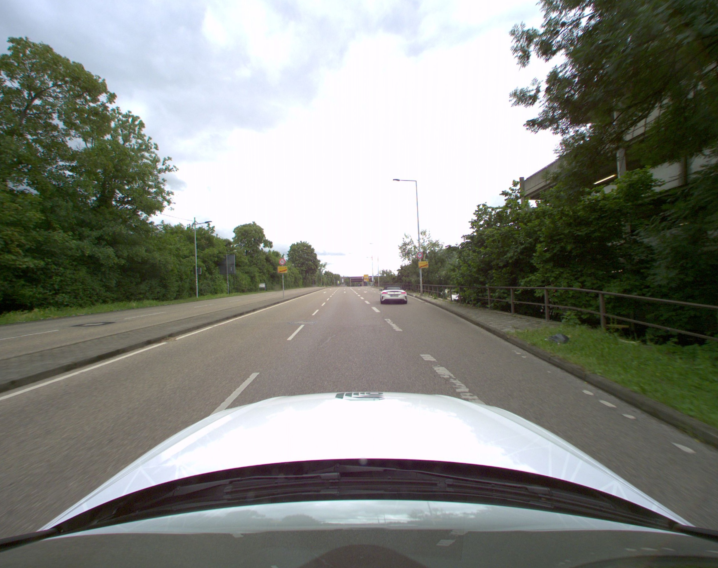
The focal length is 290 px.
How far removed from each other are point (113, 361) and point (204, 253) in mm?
29592

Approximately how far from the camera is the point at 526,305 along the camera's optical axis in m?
12.2

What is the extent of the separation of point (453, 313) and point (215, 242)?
34231 millimetres

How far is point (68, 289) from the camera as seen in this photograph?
608 inches

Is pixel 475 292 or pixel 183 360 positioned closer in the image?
pixel 183 360

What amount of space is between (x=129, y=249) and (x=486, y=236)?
21976mm

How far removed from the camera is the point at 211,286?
3373 cm

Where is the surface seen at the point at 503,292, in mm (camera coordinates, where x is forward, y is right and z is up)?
(12562, 6220, -368)

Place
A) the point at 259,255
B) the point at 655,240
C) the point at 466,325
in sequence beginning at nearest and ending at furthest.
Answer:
1. the point at 655,240
2. the point at 466,325
3. the point at 259,255

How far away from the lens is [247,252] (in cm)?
5377

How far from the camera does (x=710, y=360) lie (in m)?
4.68

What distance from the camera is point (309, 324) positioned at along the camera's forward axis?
10.7 meters

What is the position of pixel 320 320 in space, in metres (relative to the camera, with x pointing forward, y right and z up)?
(11.94, -1.58, -1.46)

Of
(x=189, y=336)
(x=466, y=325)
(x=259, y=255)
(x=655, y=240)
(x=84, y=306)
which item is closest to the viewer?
(x=655, y=240)

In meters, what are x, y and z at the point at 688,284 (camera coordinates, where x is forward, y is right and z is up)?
(7.95, 8.89, -0.01)

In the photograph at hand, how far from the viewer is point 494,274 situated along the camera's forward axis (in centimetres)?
1216

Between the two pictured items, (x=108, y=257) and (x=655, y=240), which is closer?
(x=655, y=240)

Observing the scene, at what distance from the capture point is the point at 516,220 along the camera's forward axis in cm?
1261

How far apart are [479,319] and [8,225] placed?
20613 mm

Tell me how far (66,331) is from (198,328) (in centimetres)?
450

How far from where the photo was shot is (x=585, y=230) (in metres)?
9.30

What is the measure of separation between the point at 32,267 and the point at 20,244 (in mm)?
1118

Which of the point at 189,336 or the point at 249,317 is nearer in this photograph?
the point at 189,336
